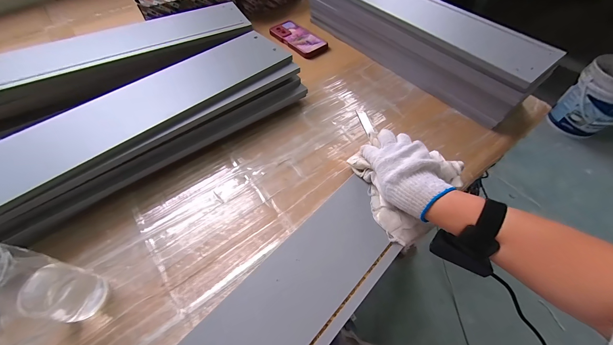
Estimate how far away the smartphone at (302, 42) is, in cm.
70.0
